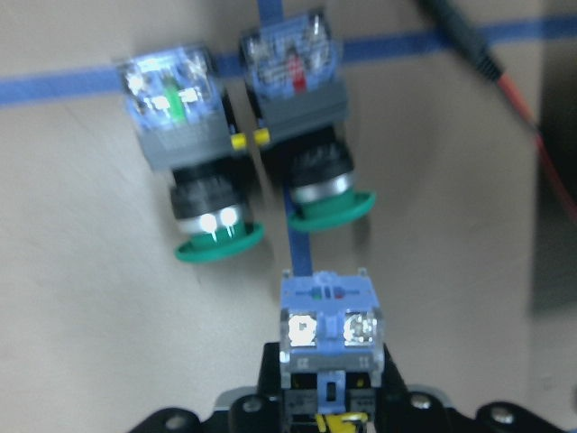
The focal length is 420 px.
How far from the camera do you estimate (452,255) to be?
8.56 inches

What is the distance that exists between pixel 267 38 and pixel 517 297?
188 mm

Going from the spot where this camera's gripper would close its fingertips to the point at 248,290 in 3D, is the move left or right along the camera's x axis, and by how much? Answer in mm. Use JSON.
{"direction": "left", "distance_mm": 34}

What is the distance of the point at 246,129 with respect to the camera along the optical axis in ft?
0.61

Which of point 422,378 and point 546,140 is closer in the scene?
point 546,140

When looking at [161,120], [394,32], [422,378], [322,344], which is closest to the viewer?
[322,344]

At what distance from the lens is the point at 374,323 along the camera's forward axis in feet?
0.40

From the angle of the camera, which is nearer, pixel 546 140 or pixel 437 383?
pixel 546 140

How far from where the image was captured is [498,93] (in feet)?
0.64

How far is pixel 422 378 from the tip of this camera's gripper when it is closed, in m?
0.10

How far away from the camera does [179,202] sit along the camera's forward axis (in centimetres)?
16.3

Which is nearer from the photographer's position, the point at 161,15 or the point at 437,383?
the point at 161,15

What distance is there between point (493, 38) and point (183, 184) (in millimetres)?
153

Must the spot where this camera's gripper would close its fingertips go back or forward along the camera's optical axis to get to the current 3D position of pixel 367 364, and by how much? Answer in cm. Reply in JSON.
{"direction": "back", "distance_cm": 3.8}

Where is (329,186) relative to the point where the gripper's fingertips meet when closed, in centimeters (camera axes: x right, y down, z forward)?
(0.3, -7.0, 0.6)

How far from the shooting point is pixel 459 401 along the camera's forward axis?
0.802 feet

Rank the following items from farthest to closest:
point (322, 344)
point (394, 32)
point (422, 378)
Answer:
point (422, 378) > point (394, 32) > point (322, 344)

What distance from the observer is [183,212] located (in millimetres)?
164

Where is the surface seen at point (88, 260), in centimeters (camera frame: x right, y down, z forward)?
(-9.3, 1.9, 19.2)

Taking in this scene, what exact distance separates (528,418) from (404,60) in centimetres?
14.7

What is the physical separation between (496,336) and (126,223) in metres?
0.20

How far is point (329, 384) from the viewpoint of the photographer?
0.12m

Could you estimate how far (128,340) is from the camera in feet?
0.67

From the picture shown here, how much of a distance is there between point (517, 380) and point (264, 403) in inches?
7.79

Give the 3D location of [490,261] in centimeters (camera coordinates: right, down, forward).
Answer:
(10.6, 2.3, 22.1)

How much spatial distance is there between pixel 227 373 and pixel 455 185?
151mm

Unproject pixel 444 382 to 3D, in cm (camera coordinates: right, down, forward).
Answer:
(8.8, 9.4, 23.9)
